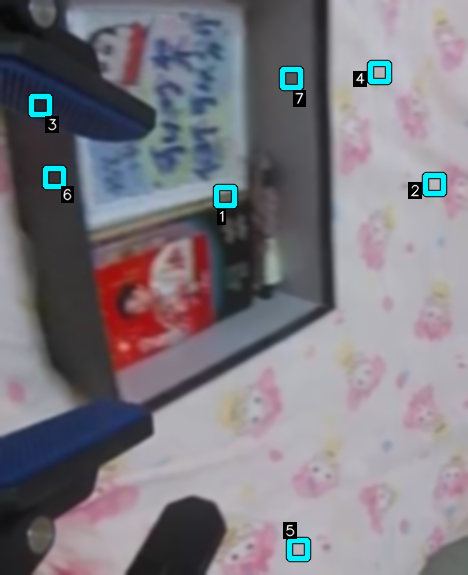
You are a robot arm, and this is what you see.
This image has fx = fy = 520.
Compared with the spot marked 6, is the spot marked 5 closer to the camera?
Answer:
no
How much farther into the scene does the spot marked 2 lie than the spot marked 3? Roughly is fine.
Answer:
644 millimeters
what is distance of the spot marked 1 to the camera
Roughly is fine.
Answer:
444 millimeters
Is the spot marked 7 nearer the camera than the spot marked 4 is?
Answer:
yes
